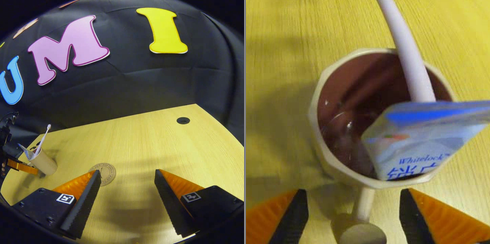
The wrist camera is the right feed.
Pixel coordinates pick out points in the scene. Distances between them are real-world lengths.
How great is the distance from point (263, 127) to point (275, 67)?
7.2 cm

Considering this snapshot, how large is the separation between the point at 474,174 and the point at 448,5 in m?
0.270

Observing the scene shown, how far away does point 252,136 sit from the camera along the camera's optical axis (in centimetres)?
20.1

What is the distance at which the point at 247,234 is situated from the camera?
0.087 m

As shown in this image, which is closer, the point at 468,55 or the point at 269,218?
the point at 269,218

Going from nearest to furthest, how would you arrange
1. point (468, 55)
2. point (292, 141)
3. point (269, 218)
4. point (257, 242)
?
point (257, 242), point (269, 218), point (292, 141), point (468, 55)

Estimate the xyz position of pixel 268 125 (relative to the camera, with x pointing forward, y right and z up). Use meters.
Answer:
(0.208, -0.093, -0.006)

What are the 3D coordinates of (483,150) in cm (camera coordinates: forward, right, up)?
(24.5, 13.0, -4.1)

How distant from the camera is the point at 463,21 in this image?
294mm

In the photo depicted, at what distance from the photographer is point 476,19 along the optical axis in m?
0.303

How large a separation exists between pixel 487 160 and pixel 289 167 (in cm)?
20.9

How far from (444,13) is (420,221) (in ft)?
1.001

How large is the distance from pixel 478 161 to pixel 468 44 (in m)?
0.172

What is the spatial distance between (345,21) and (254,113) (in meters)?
0.163

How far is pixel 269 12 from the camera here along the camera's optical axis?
24.0 centimetres

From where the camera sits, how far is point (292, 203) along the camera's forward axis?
0.422 ft

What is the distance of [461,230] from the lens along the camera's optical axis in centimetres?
9.5

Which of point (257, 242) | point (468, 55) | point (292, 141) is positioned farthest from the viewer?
point (468, 55)

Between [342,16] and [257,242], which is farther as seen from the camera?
[342,16]

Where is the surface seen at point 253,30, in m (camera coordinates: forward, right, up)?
(0.229, -0.132, 0.115)

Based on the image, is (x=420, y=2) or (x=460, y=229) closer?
(x=460, y=229)

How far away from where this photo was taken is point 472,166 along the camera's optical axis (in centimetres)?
23.7

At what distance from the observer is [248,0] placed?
0.238m
